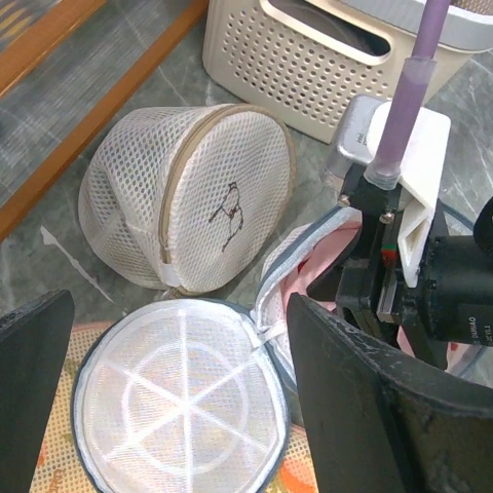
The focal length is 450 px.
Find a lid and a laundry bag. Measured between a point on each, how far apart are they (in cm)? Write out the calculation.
Lid: pixel (181, 413), depth ≈ 31.2 cm
Laundry bag: pixel (190, 175), depth ≈ 29.8 cm
Gap across the image ≈ 16.6 cm
Depth gap = 31.2 − 29.8 = 1.4 cm
Straight-line distance = √(gap across the image² + depth gap²) = √(16.6² + 1.4²) = 16.7 cm
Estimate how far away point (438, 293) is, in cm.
21.5
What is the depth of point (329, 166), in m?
0.187
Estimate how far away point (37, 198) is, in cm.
41.9
